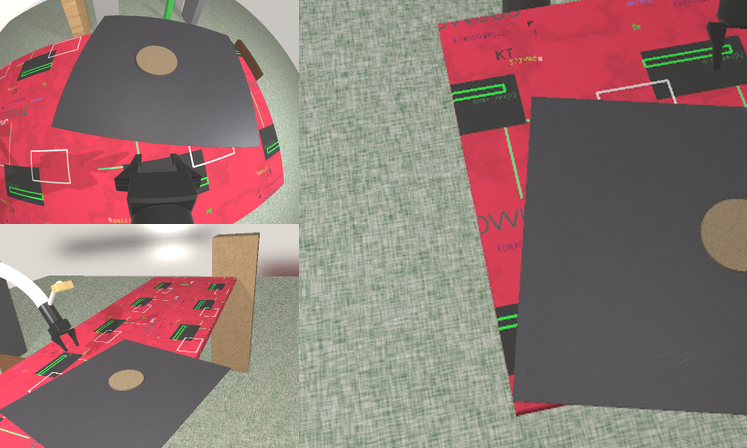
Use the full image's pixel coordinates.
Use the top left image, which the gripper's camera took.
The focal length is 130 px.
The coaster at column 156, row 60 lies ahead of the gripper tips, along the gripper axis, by 0.164 m.
